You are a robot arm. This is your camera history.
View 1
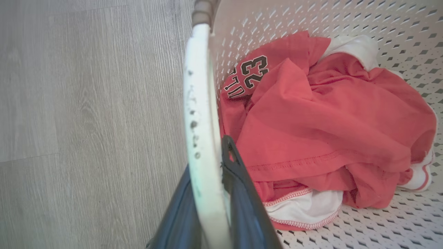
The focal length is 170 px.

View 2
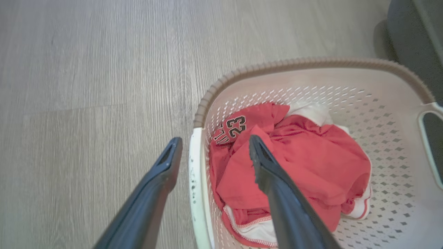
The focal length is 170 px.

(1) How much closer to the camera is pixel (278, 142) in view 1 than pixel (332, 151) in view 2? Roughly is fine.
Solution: 11 centimeters
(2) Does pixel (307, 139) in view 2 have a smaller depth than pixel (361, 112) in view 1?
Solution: no
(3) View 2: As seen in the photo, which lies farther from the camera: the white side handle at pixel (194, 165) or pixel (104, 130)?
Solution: pixel (104, 130)
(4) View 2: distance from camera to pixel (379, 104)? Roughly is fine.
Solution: 23 centimeters
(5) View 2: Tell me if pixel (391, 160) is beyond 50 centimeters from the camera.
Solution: no
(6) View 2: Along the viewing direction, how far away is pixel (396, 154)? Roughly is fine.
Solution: 23 centimeters
